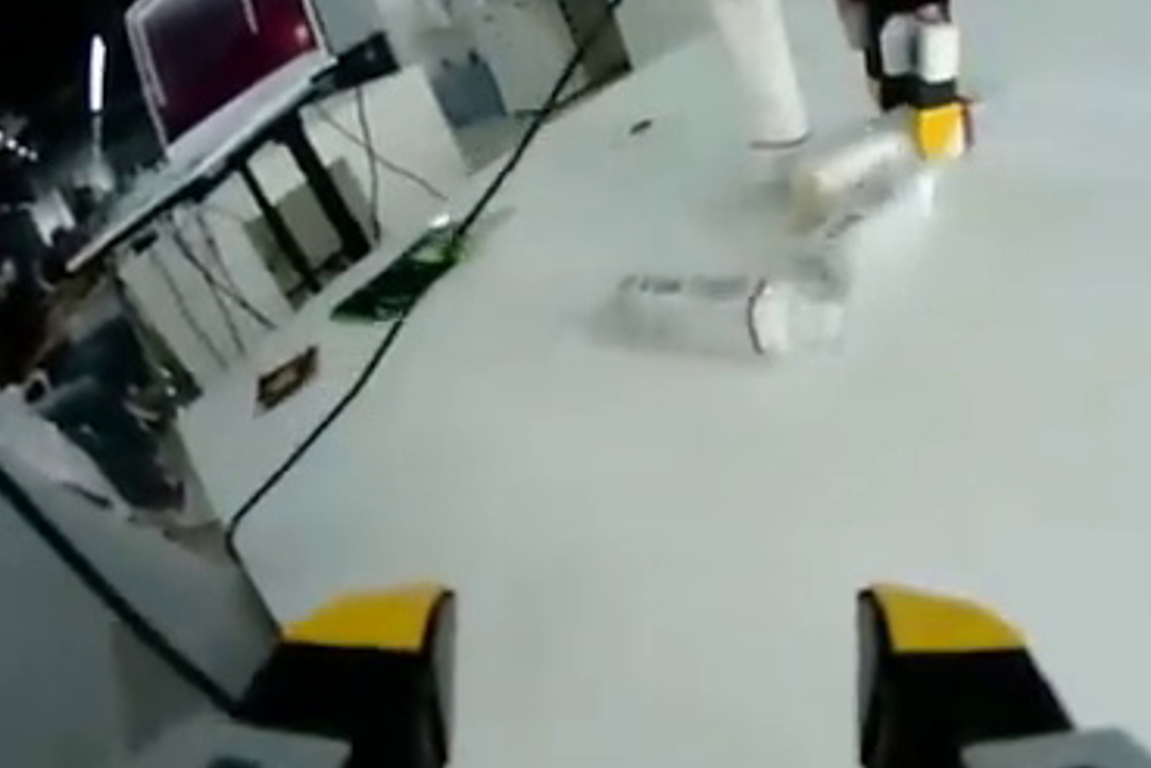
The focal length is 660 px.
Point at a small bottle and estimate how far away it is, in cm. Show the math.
Pixel: (687, 313)
Opposite edges: (728, 276), (728, 354)
Span in the image = 354 - 276 = 78 px
Real span: about 3.7 cm
Depth = focal length * real span / span in the image = 660 * 3.7 / 78 = 31.3 cm
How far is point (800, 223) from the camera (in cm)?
38.3
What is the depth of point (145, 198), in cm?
54.8
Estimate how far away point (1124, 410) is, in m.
0.198
